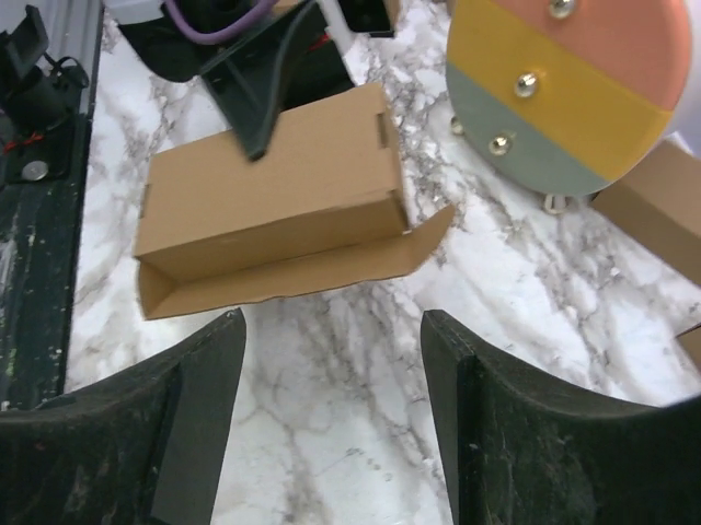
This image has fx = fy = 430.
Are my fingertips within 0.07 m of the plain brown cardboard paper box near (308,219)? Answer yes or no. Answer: no
